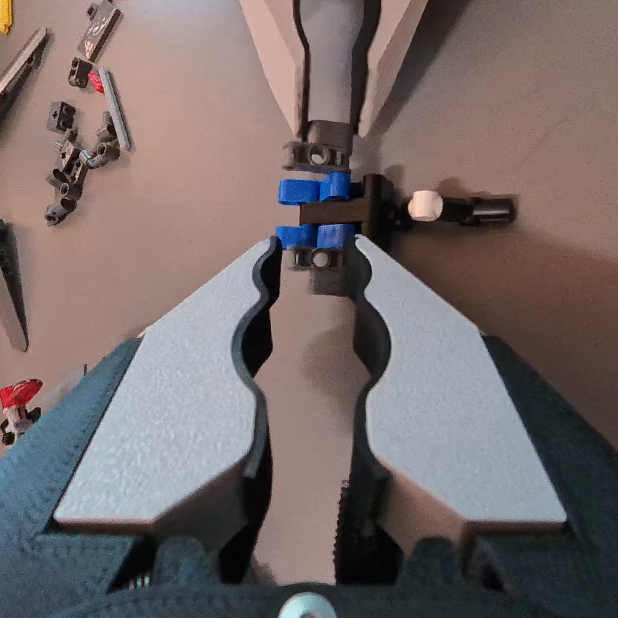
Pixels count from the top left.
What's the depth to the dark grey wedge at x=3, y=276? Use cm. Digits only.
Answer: 28.0
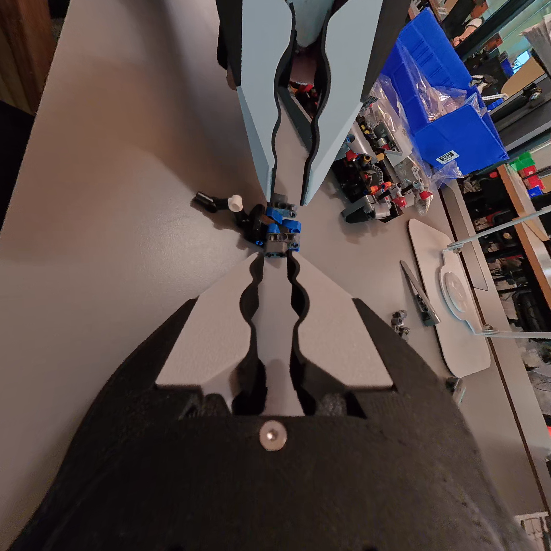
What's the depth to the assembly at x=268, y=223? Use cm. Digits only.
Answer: 16.1
